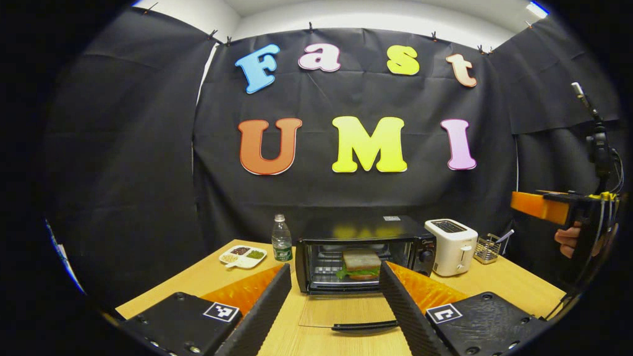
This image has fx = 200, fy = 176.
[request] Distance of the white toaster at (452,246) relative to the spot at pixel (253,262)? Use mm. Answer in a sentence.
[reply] Measured in 3D, the distance from the spot at pixel (253,262) to the white toaster at (452,246) is 593 millimetres.
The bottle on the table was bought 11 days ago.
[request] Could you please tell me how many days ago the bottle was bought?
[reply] 11 days ago.
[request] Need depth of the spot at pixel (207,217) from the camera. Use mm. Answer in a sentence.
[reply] Judging by eye, the spot at pixel (207,217) is 861 millimetres from the camera.
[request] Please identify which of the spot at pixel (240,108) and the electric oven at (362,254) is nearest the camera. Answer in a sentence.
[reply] Of the spot at pixel (240,108) and the electric oven at (362,254), the one in front from the camera's view is the electric oven at (362,254).
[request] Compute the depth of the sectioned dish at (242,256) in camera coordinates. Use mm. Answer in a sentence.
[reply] The camera sees the sectioned dish at (242,256) at a depth of 591 millimetres.
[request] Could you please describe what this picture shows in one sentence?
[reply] A gripper's two jaws face a table with an open toaster oven holding a sandwich, a white toaster, a bottle and a sectioned dish, in front of a black curtain with colourful letters spelling "Fast UMI".
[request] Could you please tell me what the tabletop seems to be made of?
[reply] The tabletop seems to be made of light-coloured wood.
